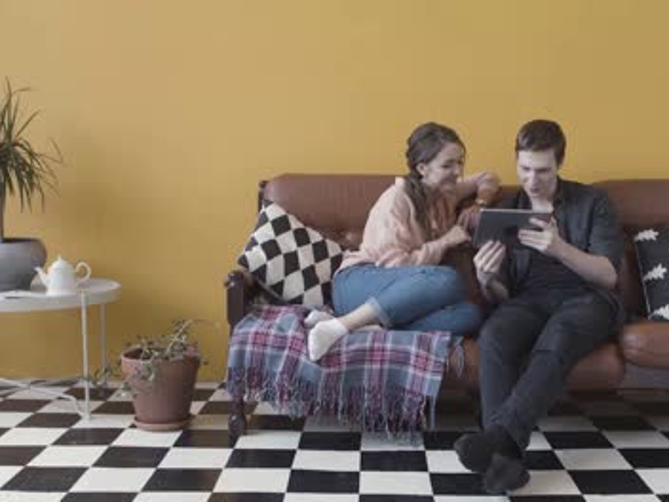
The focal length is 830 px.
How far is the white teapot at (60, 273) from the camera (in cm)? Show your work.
Endpoints: (36, 274), (91, 274)
Actual size ≈ 20.4 cm
Size in the image = 91 − 36 = 55 px
Distance = focal length × actual size / size in the image = 830 × 20.4 / 55 = 307.9 cm
